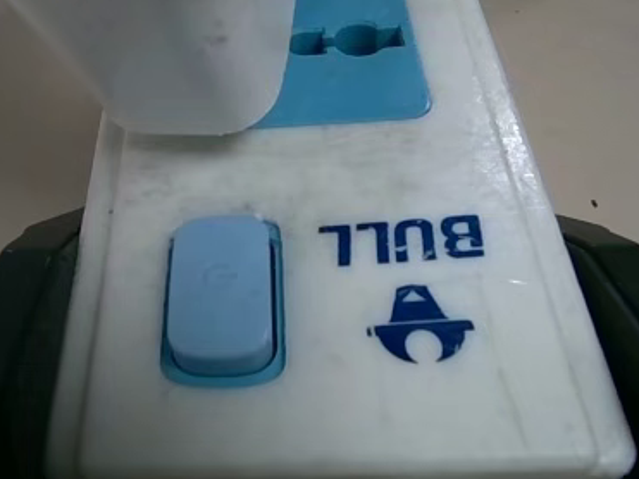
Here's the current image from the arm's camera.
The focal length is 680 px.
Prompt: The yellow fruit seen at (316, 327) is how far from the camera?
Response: Not visible.

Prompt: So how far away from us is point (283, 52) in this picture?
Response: 79 mm.

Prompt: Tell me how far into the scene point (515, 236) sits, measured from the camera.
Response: 74 mm.

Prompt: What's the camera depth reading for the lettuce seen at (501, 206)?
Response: Not in the image.

